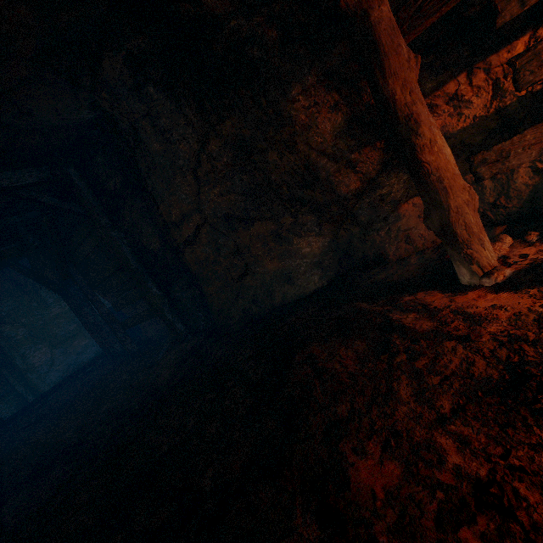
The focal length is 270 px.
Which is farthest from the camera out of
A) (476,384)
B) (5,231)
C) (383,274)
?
(5,231)

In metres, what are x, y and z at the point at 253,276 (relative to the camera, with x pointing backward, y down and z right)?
(-4.83, 0.08, -0.32)

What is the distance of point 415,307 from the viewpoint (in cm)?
264

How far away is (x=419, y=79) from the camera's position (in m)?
2.74

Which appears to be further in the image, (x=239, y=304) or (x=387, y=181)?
(x=239, y=304)

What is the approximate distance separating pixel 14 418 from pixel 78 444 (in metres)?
5.89

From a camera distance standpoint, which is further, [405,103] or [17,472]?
[17,472]

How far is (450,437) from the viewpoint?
1.52 m

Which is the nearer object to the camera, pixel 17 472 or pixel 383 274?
pixel 383 274

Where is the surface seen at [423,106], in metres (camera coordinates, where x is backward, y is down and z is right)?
(-2.25, -1.37, 1.26)

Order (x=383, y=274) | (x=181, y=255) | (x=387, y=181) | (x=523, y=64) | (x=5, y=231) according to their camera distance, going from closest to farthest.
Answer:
(x=523, y=64)
(x=387, y=181)
(x=383, y=274)
(x=181, y=255)
(x=5, y=231)

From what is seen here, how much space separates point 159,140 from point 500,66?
14.0 ft

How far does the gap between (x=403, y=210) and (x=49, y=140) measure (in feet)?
19.3

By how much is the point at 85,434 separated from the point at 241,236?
4.05 metres

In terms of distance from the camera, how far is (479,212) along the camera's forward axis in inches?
126

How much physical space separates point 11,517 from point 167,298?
3689mm

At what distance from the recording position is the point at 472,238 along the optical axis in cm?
247

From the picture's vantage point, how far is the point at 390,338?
7.75 ft

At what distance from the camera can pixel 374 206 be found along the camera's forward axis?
3.61m

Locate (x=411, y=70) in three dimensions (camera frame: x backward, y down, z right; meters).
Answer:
(-2.18, -1.61, 1.12)

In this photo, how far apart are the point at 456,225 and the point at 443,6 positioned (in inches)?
66.3

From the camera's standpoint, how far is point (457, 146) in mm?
3000

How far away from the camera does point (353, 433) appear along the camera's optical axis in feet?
5.89
